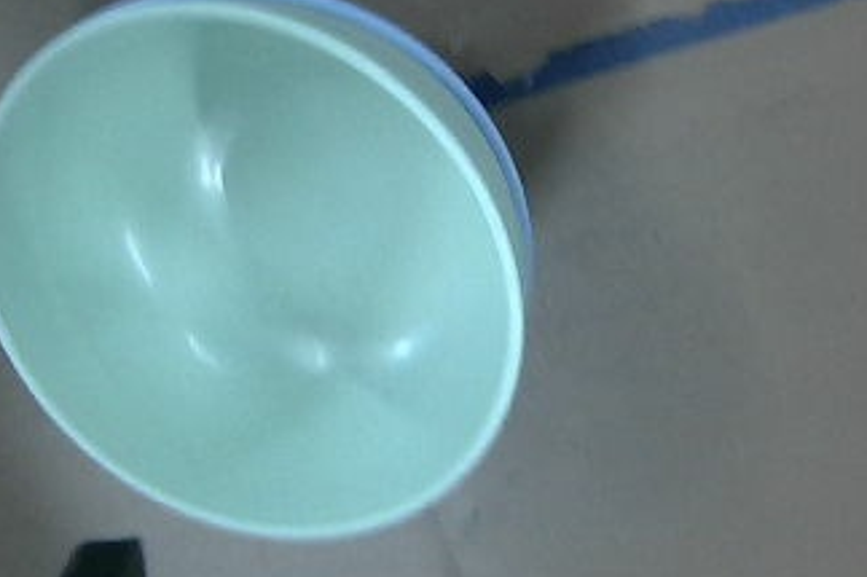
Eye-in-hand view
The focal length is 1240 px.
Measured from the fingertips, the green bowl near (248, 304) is 19.5 centimeters away.
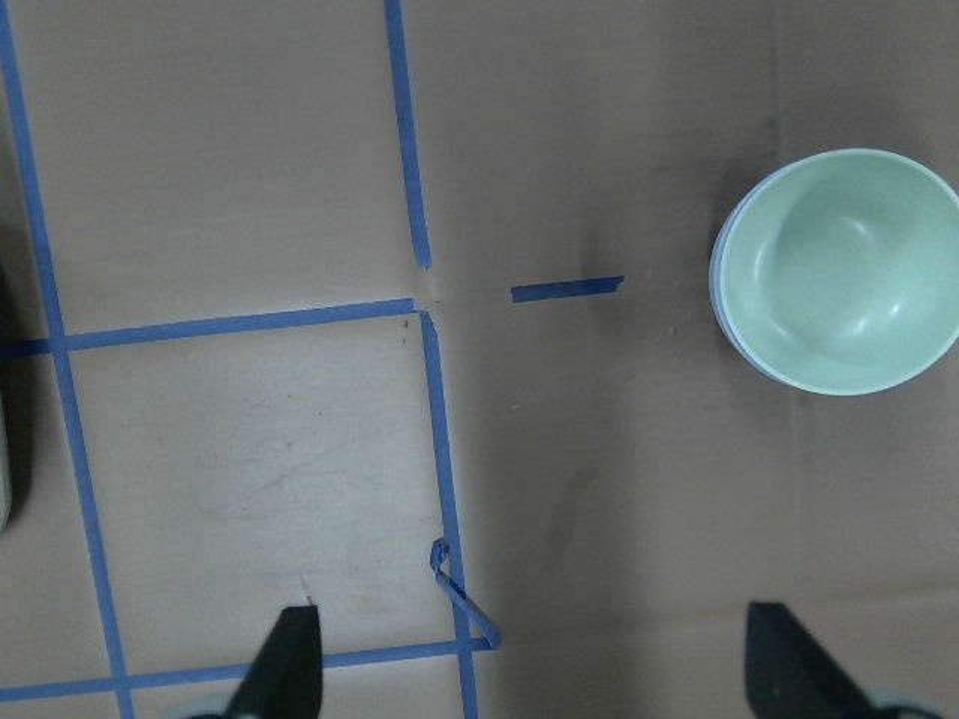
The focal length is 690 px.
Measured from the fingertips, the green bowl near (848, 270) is 37.4 centimeters away.
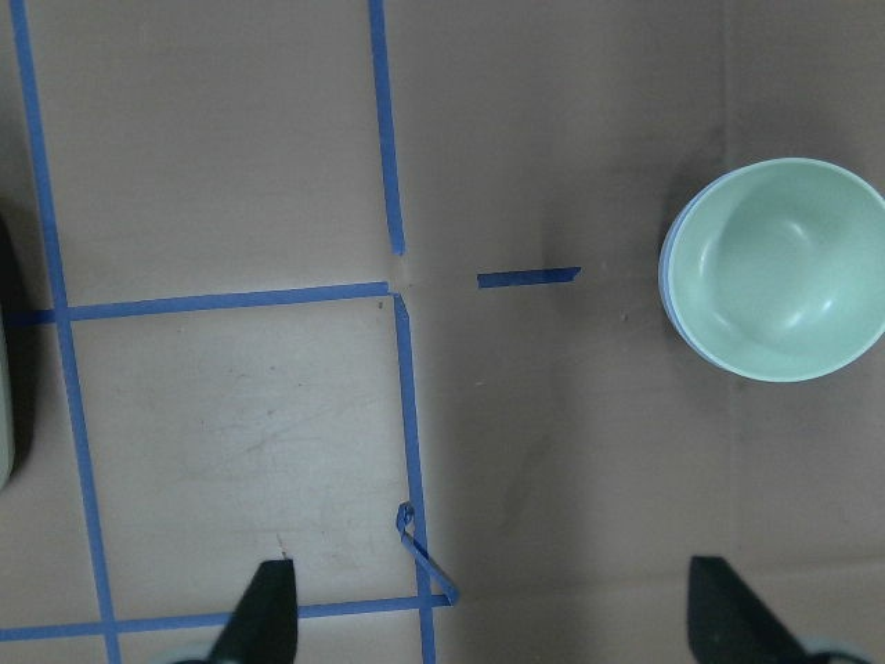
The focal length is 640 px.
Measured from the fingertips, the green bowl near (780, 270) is 37.6 centimeters away.
